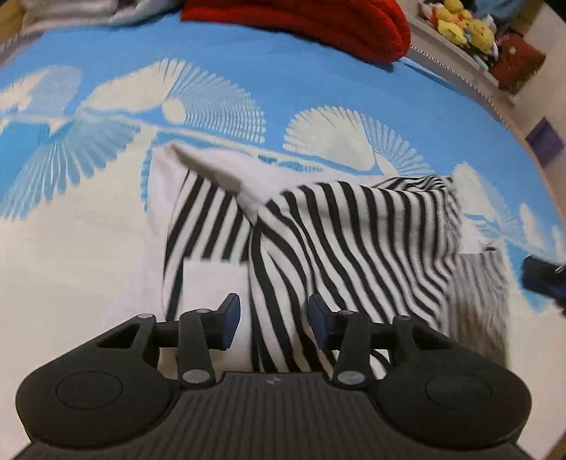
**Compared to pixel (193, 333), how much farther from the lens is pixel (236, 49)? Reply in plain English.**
The difference in camera distance, pixel (236, 49) minus pixel (193, 333), is 317 millimetres.

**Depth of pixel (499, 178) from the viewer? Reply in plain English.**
Pixel (499, 178) sits 466 millimetres from the camera.

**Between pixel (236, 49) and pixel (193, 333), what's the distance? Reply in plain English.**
The real-world distance between pixel (236, 49) and pixel (193, 333) is approximately 500 millimetres.

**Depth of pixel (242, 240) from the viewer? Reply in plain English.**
Relative to the camera, pixel (242, 240) sits at a depth of 211 millimetres.

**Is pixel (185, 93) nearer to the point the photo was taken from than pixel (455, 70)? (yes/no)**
Yes

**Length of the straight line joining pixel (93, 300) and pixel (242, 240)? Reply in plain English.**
The distance from pixel (93, 300) to pixel (242, 240) is 135 millimetres.

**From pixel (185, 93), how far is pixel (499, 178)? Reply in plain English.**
A straight line from pixel (185, 93) to pixel (499, 178) would be 693 millimetres long.

